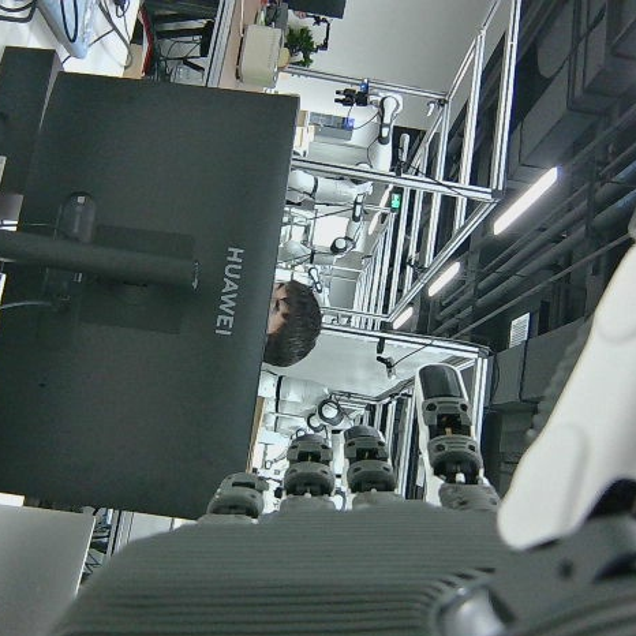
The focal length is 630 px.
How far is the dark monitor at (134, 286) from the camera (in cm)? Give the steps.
Actual span ≈ 51.7 cm
Edge pixels: (103, 505), (164, 85)
Span in the image = √((164 - 103)² + (505 - 85)²) = 424 px
Depth = focal length × actual span / span in the image = 630 × 51.7 / 424 = 76.8 cm
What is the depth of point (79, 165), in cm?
77.8
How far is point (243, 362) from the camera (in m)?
0.733
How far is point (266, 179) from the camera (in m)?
0.774
